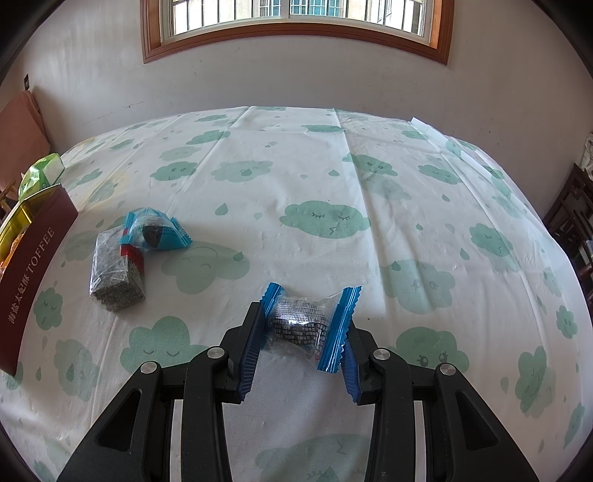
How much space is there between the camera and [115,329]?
113 millimetres

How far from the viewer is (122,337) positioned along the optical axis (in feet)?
0.360

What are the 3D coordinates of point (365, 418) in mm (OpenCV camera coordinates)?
(35, 86, 91)

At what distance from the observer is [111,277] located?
0.108 meters

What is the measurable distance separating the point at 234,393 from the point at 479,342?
0.157 m

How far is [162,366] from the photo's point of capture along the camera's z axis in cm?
10.3

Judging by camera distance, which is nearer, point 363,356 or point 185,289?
point 363,356

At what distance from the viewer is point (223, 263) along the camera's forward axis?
15.2 centimetres

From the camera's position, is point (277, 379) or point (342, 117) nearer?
point (277, 379)

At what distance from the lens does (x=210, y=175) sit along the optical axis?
224mm

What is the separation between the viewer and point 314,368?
0.110m

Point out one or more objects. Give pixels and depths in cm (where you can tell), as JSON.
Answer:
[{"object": "blue wrapped packet", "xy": [155, 231], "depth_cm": 14.2}, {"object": "wooden-framed window", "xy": [296, 26]}]

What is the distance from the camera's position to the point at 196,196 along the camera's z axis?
201 mm

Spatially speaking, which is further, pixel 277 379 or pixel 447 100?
pixel 447 100

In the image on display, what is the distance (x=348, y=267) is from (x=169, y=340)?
0.125 metres

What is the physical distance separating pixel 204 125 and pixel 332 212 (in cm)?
31.7

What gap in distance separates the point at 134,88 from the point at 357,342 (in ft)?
5.143

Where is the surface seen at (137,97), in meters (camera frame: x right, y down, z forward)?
(-0.941, -0.903, 0.857)
